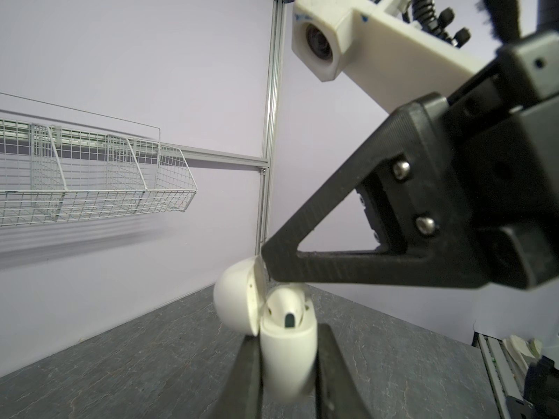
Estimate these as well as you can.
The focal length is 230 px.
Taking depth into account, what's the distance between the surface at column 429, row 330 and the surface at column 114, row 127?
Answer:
34.4 inches
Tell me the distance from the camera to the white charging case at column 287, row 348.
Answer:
3.0 inches
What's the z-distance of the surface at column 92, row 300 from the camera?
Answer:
20.6 inches
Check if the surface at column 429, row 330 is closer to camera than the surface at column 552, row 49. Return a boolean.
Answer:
False
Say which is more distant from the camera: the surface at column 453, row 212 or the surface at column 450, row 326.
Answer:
The surface at column 450, row 326
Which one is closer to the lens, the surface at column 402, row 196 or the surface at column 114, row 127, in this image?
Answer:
The surface at column 402, row 196
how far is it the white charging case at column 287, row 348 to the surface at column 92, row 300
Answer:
24.5 inches
